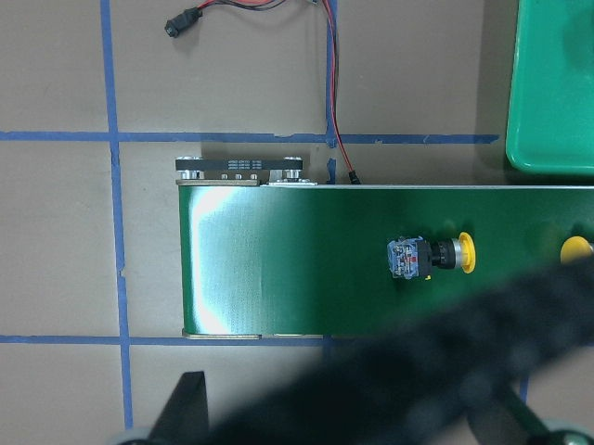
From the camera, how far is the spot at pixel (x=412, y=57)? Report lengths in centimeters.

46 cm

What's the camera's distance to the spot at pixel (x=157, y=222)? Report lengths in centimeters.

49 cm

From the camera's point of view, is the spot at pixel (x=326, y=284) or the spot at pixel (x=212, y=407) farther away?

The spot at pixel (x=212, y=407)

Give me the depth of the spot at pixel (x=479, y=423). Report lengths in centimeters.

13 cm

